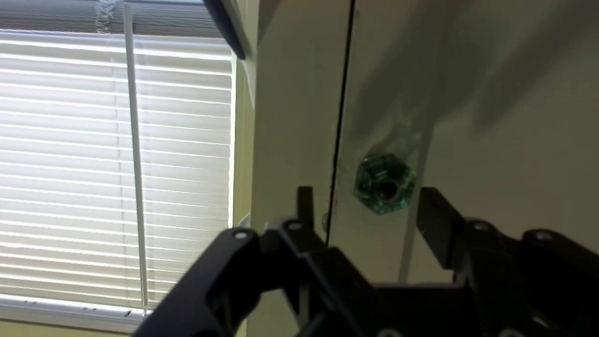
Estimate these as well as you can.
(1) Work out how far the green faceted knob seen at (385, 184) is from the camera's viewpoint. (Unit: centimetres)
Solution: 17.9 cm
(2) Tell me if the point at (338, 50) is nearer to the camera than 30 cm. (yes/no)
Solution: Yes
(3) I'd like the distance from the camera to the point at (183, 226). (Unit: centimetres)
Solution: 54.9 cm
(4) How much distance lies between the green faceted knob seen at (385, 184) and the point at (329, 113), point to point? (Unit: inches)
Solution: 1.8 in
